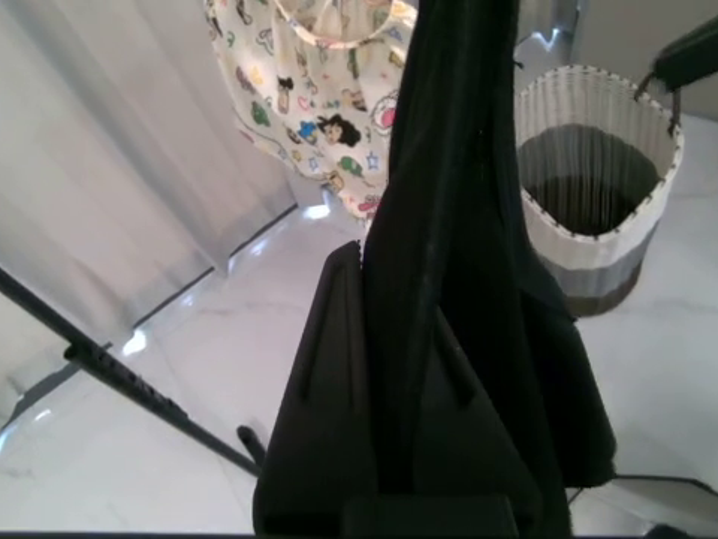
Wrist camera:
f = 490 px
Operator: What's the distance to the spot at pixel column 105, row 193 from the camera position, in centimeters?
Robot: 135.1
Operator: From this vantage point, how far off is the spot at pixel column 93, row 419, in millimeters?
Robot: 1444
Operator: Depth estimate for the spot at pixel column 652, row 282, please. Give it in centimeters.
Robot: 127.5
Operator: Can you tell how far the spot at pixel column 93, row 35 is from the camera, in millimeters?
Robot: 1132
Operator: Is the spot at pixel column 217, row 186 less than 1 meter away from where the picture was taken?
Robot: no
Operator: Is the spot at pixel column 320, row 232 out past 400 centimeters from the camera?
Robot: no
